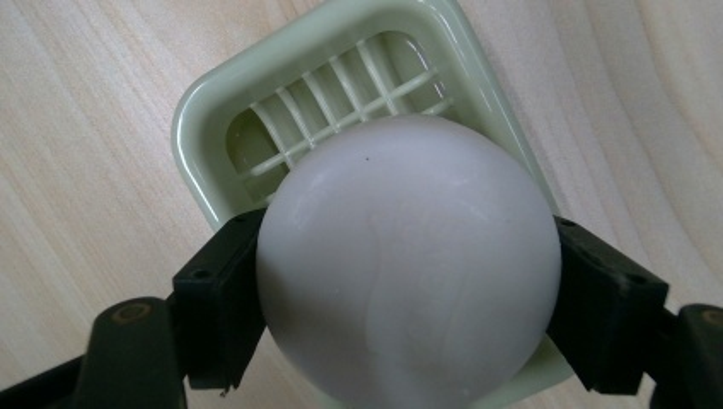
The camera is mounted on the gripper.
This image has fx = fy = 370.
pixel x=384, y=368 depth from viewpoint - 72 millimetres
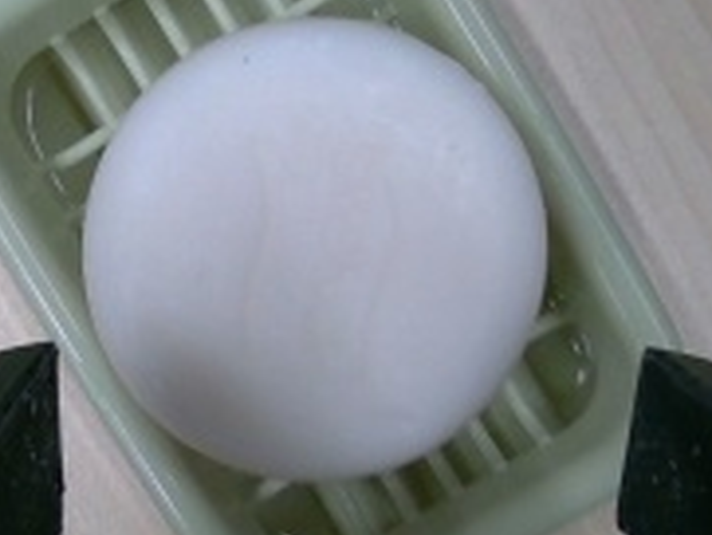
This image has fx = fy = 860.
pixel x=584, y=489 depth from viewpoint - 138 millimetres
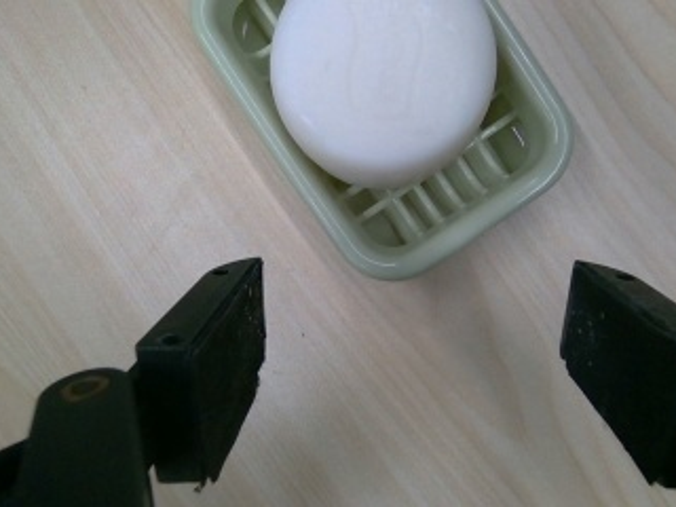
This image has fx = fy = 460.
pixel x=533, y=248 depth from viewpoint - 171 millimetres
